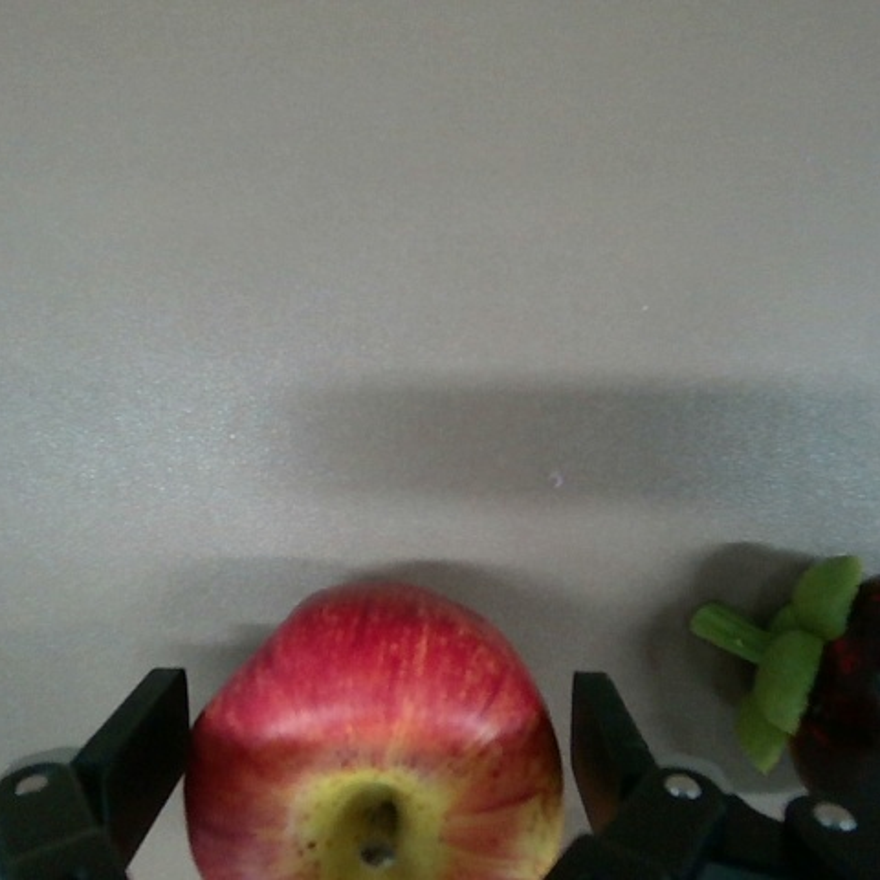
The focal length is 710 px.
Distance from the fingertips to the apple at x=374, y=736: 48 millimeters.
